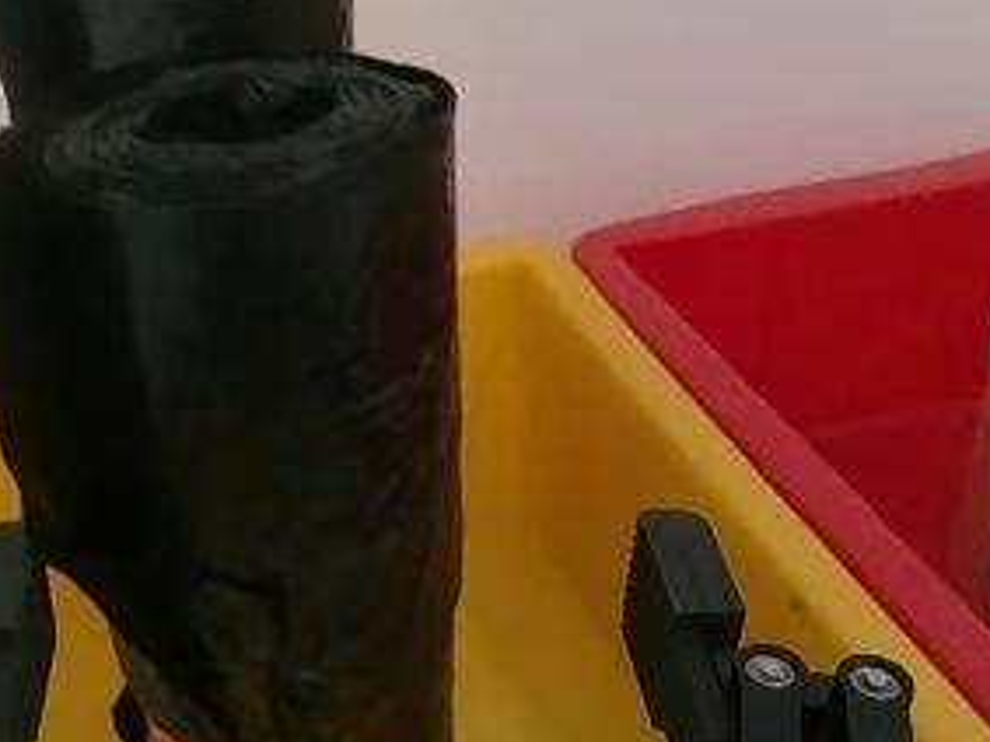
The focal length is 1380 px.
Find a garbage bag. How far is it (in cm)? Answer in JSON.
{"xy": [232, 383], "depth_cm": 14.6}
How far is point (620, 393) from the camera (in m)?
0.281
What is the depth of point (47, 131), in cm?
15.4
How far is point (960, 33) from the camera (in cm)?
37.4
